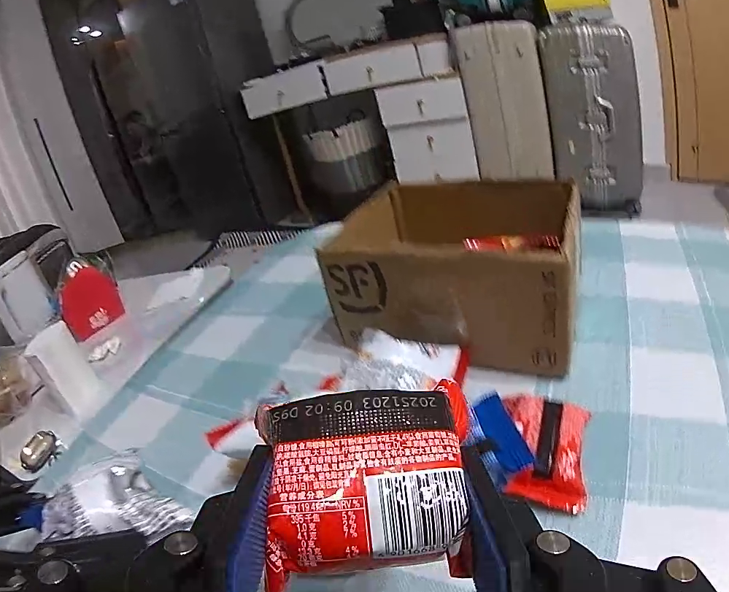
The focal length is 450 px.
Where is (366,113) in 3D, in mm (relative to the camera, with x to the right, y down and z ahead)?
(11, -832, 1921)

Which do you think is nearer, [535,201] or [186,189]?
[535,201]

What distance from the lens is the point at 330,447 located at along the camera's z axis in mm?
110

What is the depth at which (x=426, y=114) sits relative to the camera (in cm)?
168.6

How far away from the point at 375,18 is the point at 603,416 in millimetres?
2168

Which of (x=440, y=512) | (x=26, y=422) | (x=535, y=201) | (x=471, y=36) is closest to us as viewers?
(x=440, y=512)

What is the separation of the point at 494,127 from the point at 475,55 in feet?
0.968

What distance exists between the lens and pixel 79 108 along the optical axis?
2352mm

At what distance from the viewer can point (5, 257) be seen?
1423mm

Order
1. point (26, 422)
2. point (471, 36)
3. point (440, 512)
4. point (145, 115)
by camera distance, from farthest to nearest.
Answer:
point (145, 115) → point (471, 36) → point (26, 422) → point (440, 512)

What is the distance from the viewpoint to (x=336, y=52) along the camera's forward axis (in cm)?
174.0

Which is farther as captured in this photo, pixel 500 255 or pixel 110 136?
pixel 110 136

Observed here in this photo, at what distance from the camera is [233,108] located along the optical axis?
199.3 centimetres

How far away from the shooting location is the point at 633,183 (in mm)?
1468

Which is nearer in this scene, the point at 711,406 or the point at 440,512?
the point at 440,512

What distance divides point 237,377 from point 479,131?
5.007 ft

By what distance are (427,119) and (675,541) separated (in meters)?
1.741

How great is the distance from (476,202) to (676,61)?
1.955 m

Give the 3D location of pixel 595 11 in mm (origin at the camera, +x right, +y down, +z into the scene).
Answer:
(866, -1119, 1292)

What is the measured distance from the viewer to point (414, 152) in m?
1.807

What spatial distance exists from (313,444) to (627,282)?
15.86 inches

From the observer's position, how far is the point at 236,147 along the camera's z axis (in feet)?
6.766

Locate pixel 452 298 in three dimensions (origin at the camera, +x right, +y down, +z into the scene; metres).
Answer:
(0.064, 0.001, 0.326)
